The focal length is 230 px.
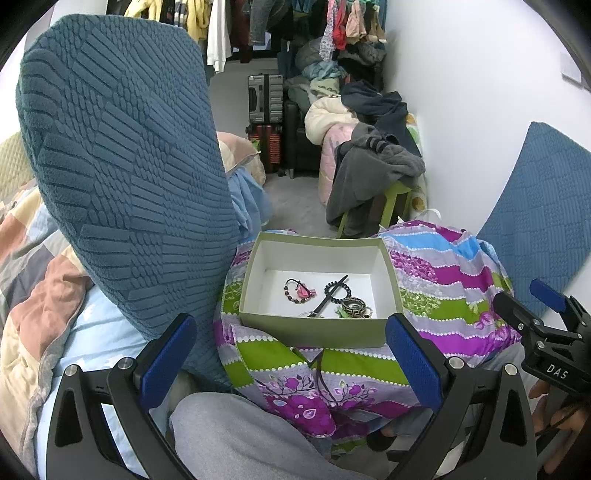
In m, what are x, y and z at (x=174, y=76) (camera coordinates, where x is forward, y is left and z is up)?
(0.225, 0.166, 0.246)

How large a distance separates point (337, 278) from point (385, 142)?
69.7 cm

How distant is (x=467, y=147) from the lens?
2.042 feet

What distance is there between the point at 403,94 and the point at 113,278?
158.8 centimetres

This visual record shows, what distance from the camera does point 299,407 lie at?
0.869 feet

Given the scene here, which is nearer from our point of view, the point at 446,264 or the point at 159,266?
the point at 159,266

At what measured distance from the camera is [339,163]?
1.07m

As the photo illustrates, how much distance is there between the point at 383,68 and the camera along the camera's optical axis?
121.5 cm

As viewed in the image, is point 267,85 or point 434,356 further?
point 267,85

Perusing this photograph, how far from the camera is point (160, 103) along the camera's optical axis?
0.692 feet

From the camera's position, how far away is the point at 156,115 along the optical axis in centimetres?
20.4

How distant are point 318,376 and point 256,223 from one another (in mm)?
532

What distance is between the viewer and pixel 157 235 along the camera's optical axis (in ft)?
0.76

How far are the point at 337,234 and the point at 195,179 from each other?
1.04 meters

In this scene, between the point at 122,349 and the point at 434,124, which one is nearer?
the point at 122,349

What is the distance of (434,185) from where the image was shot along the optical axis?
0.91 meters

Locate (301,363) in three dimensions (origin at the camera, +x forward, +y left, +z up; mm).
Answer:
(274, -15, -153)
